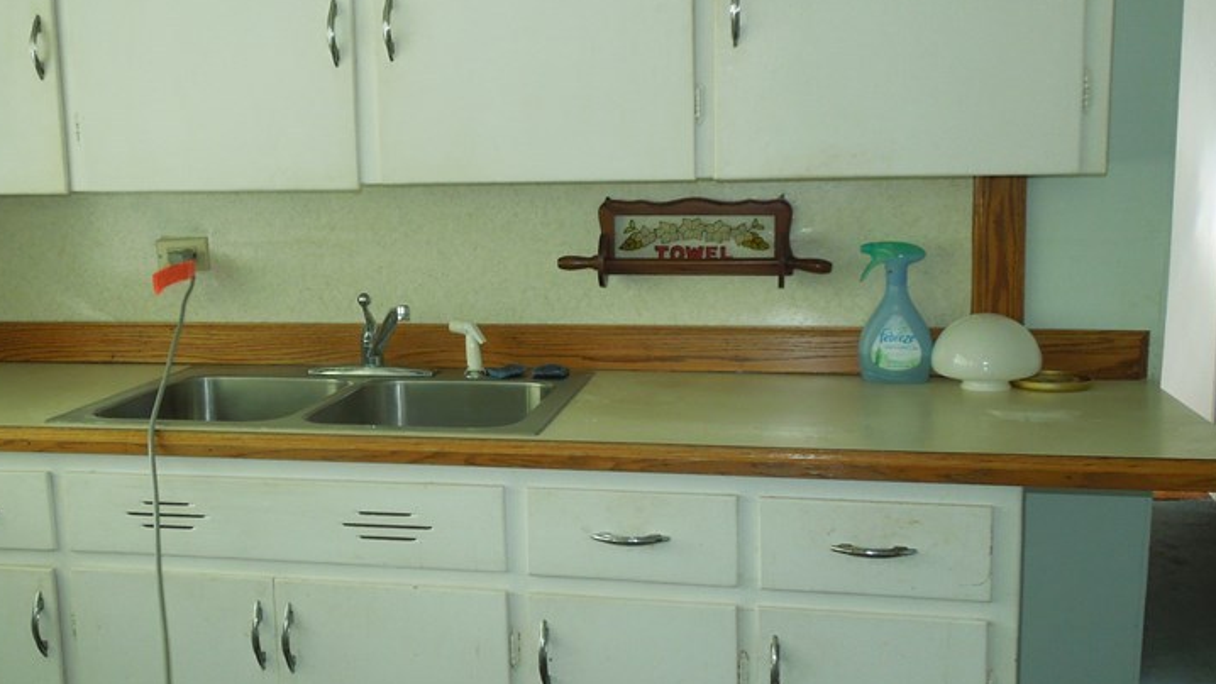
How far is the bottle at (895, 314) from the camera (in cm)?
222.9
